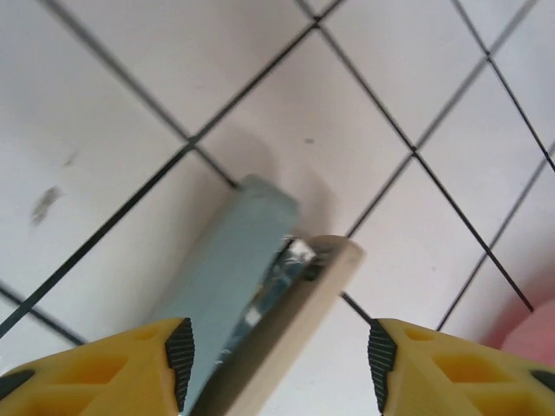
Find the distance between point (90, 349) and the camera.
2.8 inches
How far is point (236, 346) from me, looking through this camera?
6.4 inches
What depth would a depth sensor at the camera report for point (451, 145)?
9.2 inches
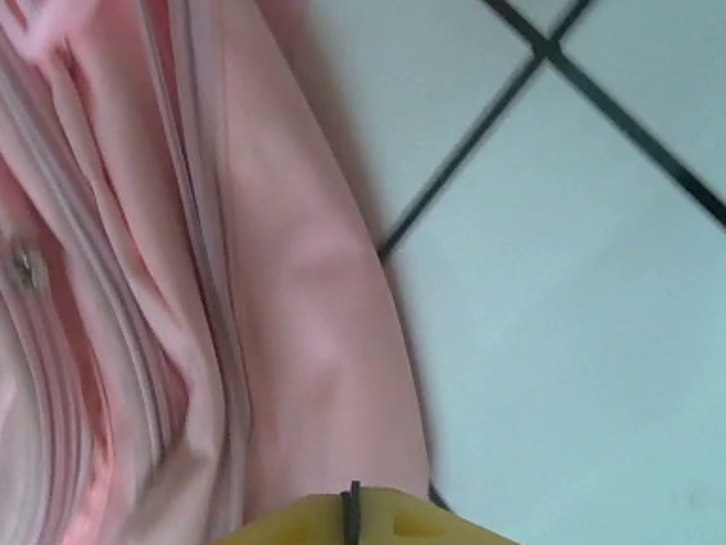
Find the distance between point (560, 500) and the camera.
6.8 inches
How far is point (120, 404) from me, looking through this camera?
7.2 inches
What depth would a depth sensor at the camera report for point (473, 334)?
7.1 inches
